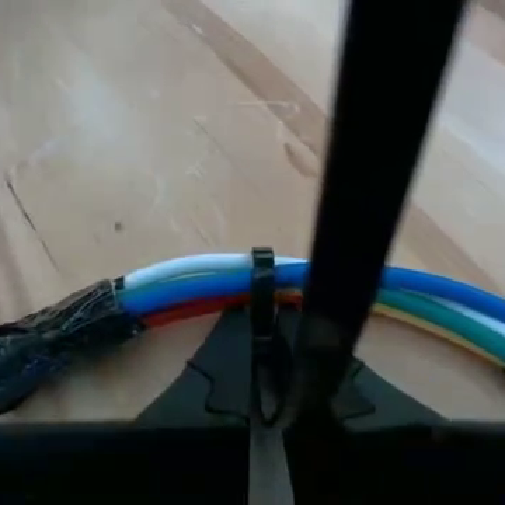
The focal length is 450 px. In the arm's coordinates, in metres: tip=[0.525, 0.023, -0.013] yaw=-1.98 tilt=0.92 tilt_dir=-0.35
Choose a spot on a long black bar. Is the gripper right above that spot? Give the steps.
Long black bar: at (393, 55)
Spot straight below the gripper: (267, 330)
Gap right in the picture ≈ 0.009 m
Gap up in the picture ≈ -0.013 m (as if seen from straight overhead; perspective puts the point's pixel above the landing spot)
Picture right, in the arm's axes = (cos(yaw), sin(yaw)) = (cos(-1.98), sin(-1.98)) = (-0.398, -0.917)
Picture up, in the arm's axes = (-sin(yaw), cos(yaw)) = (0.917, -0.398)
Move = gap right × picture right + gap up × picture up = 0.009 × (-0.398, -0.917) + (-0.013) × (0.917, -0.398) = (-0.016, -0.003) m
Goal = tip + move = (0.525, 0.023) + (-0.016, -0.003) = (0.509, 0.020) m
Length of the move = √((-0.016)² + (-0.003)²) = 0.016 m
Lined up (within 0.02 m)? 0.016 < 0.02, so yes
